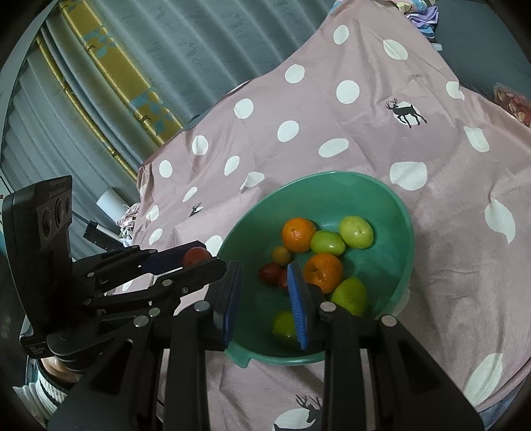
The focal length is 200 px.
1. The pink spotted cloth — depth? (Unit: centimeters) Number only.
38.4
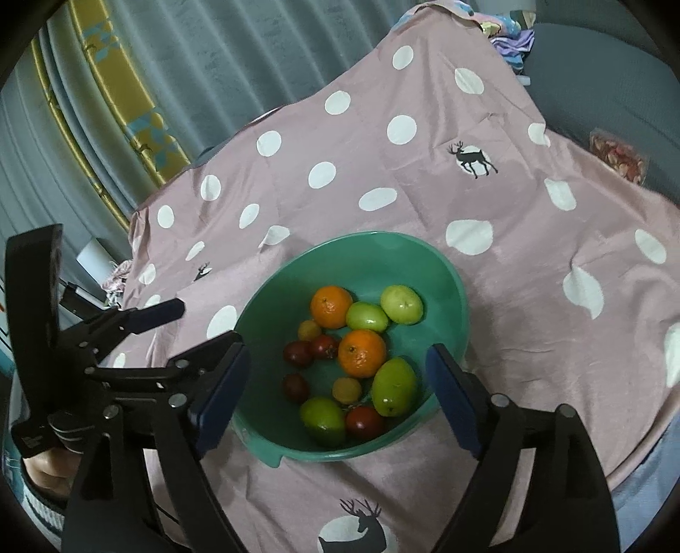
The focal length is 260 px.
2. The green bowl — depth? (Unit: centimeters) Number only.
26.6
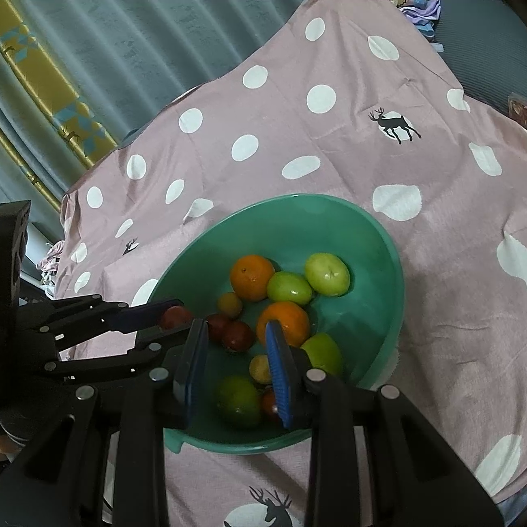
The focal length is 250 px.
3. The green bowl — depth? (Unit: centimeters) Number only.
23.0
